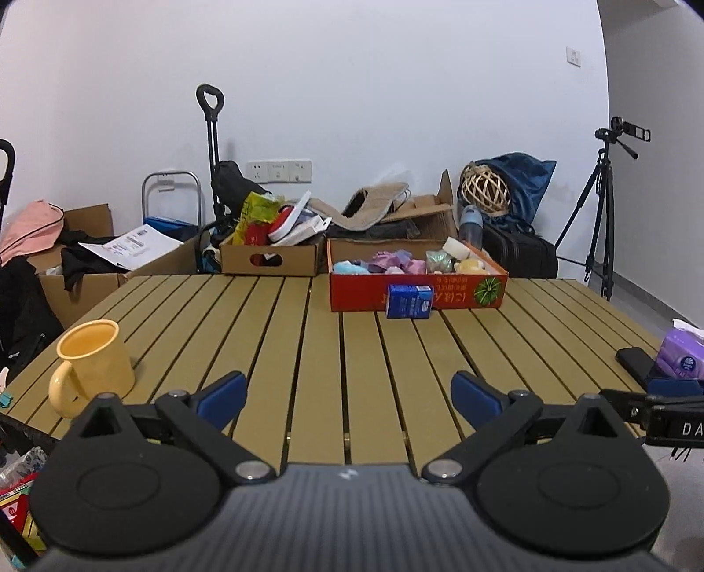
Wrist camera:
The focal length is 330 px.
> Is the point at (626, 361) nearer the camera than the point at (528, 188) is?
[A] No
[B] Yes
[B] Yes
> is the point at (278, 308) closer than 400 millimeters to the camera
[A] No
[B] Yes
[A] No
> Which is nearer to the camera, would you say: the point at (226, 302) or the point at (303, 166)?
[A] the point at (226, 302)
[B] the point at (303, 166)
[A] the point at (226, 302)
